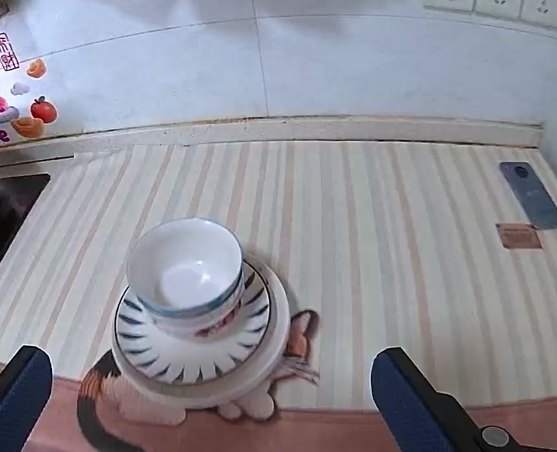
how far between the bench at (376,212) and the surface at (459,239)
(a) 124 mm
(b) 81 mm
a
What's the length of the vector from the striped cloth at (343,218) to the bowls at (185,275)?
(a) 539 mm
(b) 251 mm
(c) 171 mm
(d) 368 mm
b
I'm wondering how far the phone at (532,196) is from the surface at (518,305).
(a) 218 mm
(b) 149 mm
a
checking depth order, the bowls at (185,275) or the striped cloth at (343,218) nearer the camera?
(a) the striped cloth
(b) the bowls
b
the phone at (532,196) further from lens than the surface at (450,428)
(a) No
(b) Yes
b
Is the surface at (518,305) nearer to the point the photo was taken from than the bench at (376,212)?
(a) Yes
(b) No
a
